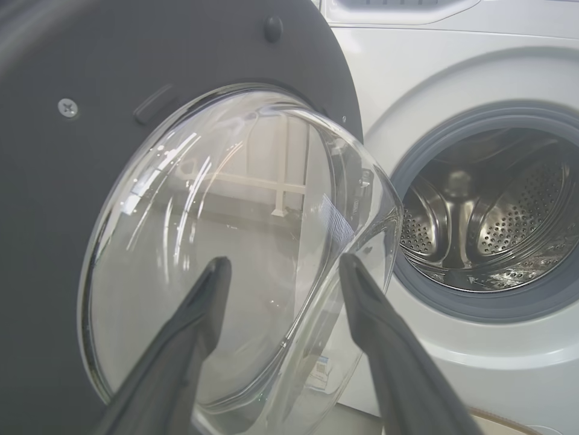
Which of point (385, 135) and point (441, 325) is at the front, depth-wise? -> Point (385, 135) is the nearer one.
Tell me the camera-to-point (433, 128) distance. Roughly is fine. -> I'd say 40 cm.
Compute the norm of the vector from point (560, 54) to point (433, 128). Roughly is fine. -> approx 15 cm
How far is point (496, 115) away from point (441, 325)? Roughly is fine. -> Around 34 cm.
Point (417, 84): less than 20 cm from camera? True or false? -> false
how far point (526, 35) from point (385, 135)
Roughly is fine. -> About 19 cm.
